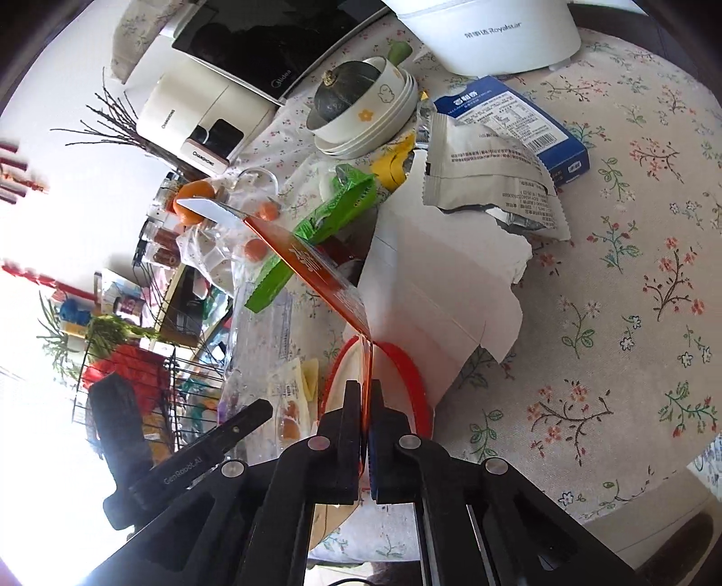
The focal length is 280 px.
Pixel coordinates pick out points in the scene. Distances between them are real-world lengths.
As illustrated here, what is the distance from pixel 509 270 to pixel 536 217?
41 millimetres

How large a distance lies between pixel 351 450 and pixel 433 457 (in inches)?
1.00

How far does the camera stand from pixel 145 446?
165 millimetres

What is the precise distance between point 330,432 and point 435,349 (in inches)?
3.73

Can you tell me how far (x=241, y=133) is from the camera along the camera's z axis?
0.45 meters

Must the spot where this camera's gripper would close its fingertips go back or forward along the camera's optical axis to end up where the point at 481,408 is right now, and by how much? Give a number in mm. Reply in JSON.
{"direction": "forward", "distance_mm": 33}

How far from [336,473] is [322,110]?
1.202ft

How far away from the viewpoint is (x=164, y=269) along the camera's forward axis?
732 millimetres

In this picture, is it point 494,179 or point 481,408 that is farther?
point 481,408

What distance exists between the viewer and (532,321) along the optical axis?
154 mm

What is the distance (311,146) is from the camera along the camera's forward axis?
0.47 meters

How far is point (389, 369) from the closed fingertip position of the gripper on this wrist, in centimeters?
4.9

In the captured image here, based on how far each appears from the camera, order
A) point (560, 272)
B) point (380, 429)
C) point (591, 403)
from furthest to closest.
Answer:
point (560, 272)
point (591, 403)
point (380, 429)

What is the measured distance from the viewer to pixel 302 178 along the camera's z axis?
44.6cm

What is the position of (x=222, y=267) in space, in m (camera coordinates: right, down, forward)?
(-0.380, -0.136, 0.677)

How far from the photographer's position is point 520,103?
0.16 metres

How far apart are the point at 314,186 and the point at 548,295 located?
1.242 feet

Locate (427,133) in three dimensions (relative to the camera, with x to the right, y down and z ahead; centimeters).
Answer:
(5.8, -16.7, 20.8)

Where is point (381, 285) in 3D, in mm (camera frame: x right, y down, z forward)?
(14, -24, 206)

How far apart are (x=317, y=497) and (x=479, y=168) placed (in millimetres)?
177

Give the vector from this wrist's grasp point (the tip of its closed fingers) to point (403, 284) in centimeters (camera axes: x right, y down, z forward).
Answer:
(2.6, -5.9, 5.8)

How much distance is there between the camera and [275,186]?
17.34 inches

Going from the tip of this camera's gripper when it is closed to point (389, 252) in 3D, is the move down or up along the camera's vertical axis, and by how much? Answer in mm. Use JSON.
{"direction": "up", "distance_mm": 84}

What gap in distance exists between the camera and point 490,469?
6.5 cm

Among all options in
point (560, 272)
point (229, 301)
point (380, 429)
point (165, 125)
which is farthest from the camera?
point (229, 301)

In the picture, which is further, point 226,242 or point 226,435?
point 226,242

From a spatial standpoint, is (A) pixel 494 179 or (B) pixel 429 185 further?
(B) pixel 429 185
